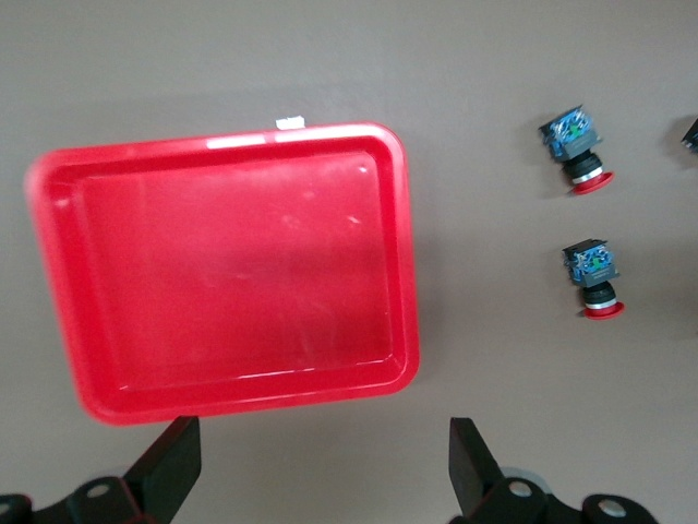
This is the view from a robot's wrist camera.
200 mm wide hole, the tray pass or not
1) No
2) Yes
1) No
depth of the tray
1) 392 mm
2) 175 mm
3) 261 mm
1) 392 mm
